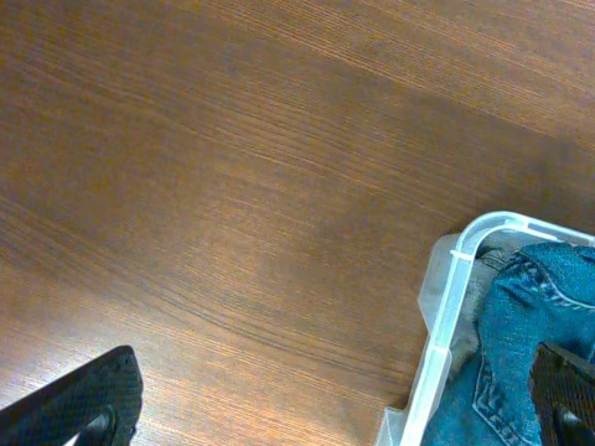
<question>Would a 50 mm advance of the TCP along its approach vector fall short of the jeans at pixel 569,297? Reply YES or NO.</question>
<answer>YES</answer>
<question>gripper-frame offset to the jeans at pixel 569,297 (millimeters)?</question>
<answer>right by 138 mm, then down by 72 mm, then forward by 123 mm</answer>
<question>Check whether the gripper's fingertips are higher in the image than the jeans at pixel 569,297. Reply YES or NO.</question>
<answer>NO</answer>
